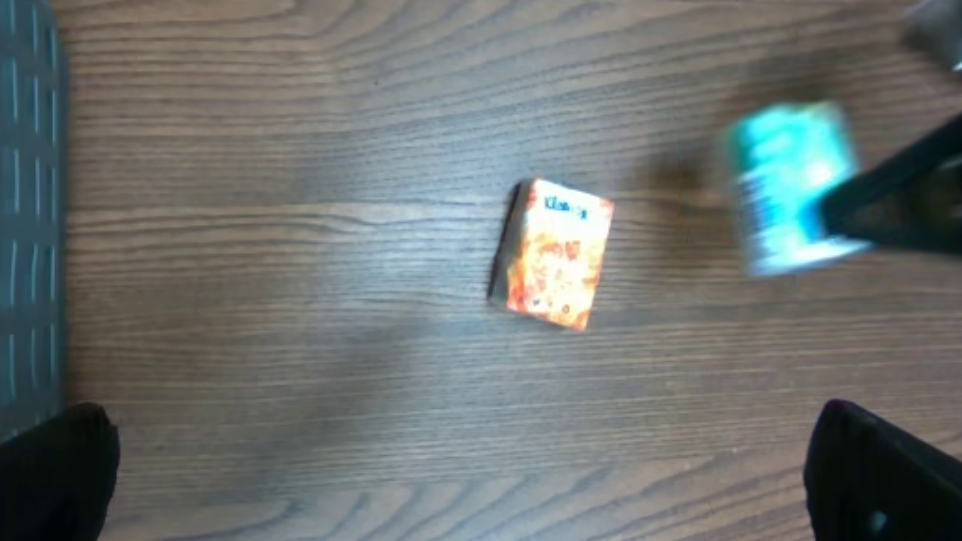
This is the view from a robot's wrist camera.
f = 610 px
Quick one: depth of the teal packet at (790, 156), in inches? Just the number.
11.4
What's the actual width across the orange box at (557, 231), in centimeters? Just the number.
5.5
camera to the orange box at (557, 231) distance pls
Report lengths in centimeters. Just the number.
33.6
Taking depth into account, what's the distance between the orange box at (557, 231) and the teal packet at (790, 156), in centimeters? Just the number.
11.9
